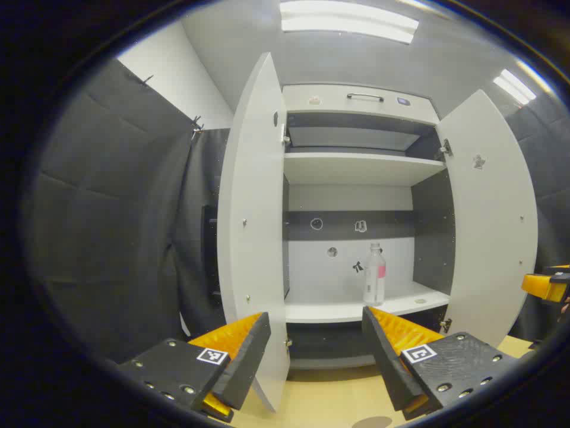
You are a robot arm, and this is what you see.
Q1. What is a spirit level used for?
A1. A spirit level is used to check whether a surface is perfectly horizontal or vertical.

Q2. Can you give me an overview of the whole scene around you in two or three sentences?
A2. I'm facing a cabinet with both doors swung open, and a clear plastic bottle stands on a shelf inside. Dark fabric hangs on either side, and bright lights shine on the ceiling above. My two black and yellow gripper fingers reach in from the bottom of the view.

Q3. Depth ordering question: the spot at x=161, y=188 in front of the pink label near x=382, y=270 relative to the camera? True or false?
A3. false

Q4. Is it the case that the spot at x=405, y=221 lies farther from the camera than the spot at x=369, y=292? True or false?
A4. true

Q5. How much distance lies between the spot at x=369, y=292 and the pink label near x=382, y=270, point to point?
A5. 8.1 cm

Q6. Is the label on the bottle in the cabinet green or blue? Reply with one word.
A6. Pink

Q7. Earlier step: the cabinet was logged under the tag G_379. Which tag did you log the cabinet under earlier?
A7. I logged the cabinet under the tag G_379.

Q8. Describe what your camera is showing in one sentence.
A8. An open white and grey cabinet stands ahead of my gripper, with a clear bottle on one of its shelves.

